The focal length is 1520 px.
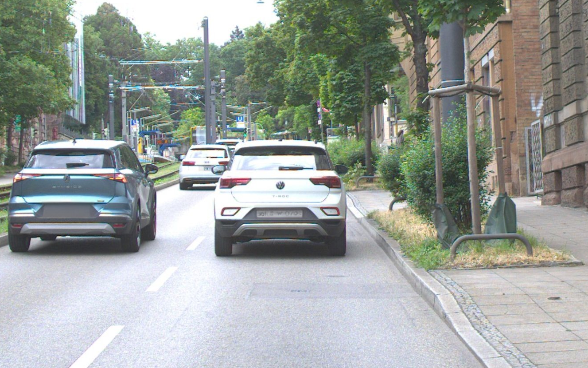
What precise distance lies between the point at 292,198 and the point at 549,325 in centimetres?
761

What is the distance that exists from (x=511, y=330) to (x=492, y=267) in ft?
14.4

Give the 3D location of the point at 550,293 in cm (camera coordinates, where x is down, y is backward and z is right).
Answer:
(98, -1371, 232)

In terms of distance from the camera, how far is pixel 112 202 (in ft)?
65.4

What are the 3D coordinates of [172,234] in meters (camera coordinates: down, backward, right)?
(0.82, -25.28, -2.02)

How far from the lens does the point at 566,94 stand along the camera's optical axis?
2929 centimetres

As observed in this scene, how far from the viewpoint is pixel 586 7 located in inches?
1059

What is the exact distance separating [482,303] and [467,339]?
1442mm

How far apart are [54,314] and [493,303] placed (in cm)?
391

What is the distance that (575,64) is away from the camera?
2899cm

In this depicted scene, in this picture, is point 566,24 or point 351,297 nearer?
point 351,297

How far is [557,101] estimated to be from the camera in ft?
114

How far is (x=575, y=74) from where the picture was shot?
28927 millimetres

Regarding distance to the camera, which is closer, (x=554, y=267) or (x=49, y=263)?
(x=554, y=267)

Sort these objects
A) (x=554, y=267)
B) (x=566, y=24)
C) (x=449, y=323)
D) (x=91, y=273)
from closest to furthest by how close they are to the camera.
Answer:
(x=449, y=323) < (x=554, y=267) < (x=91, y=273) < (x=566, y=24)

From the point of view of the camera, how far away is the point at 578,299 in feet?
43.3

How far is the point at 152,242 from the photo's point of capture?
22849 mm

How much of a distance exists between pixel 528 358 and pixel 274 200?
9123 millimetres

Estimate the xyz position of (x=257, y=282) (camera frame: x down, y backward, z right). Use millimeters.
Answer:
(1063, -16624, -404)

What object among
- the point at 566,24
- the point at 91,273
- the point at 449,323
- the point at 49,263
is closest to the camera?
the point at 449,323

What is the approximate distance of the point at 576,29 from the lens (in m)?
27.9

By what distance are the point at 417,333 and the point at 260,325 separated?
53.5 inches

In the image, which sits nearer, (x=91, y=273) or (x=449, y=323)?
(x=449, y=323)
